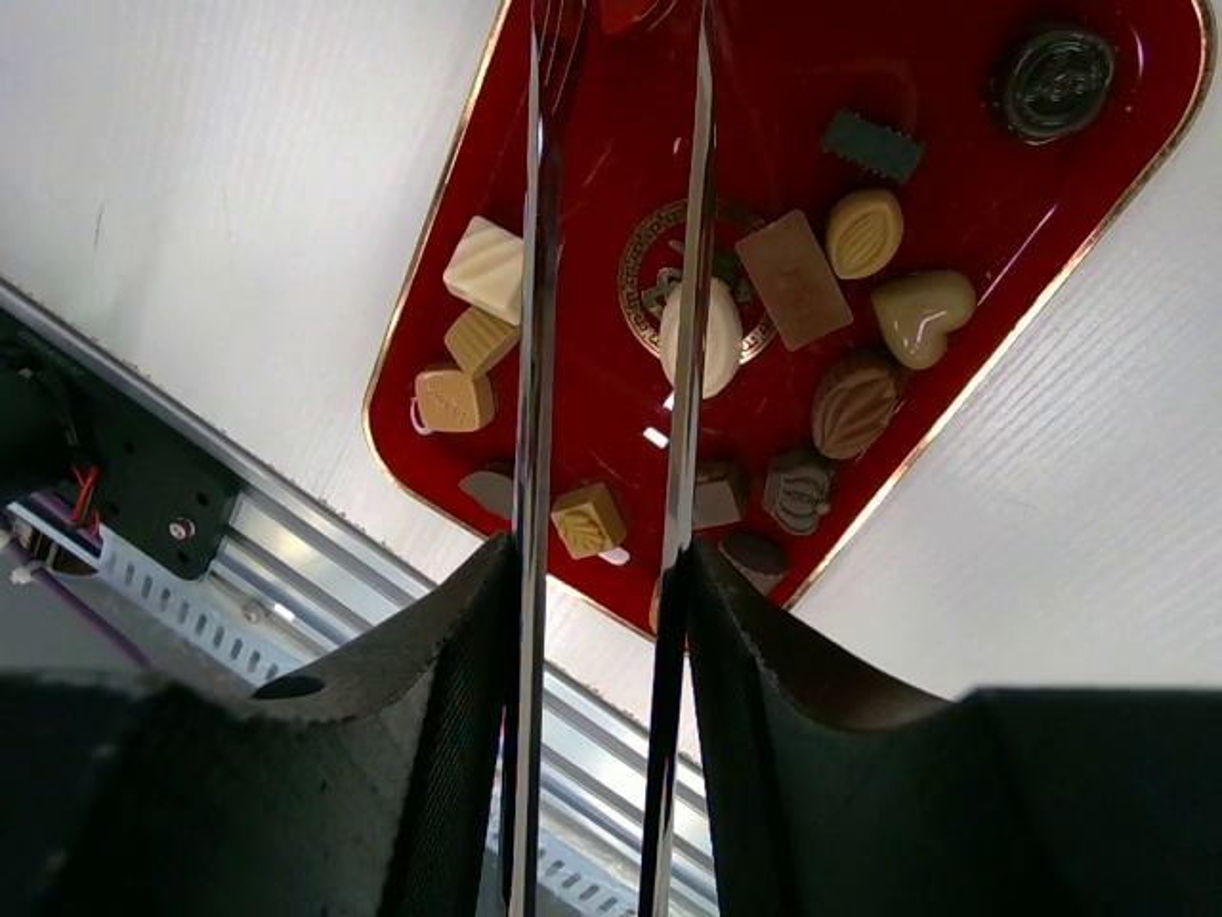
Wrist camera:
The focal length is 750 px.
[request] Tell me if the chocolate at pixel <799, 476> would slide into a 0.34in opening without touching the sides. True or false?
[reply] False
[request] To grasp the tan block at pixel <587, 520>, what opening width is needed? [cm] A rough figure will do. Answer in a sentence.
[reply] A gripper closing on the tan block at pixel <587, 520> needs an opening of about 2cm.
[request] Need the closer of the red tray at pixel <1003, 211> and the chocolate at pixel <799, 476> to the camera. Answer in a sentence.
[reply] Of the two, the red tray at pixel <1003, 211> and the chocolate at pixel <799, 476>, the one nearest the camera is the red tray.
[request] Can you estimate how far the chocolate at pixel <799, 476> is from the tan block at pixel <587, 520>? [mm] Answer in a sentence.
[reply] Taking depth into account, the tan block at pixel <587, 520> and the chocolate at pixel <799, 476> are 76mm apart.
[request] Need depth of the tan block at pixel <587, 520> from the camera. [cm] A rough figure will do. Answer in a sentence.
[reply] The tan block at pixel <587, 520> appears at a camera distance of 27cm.
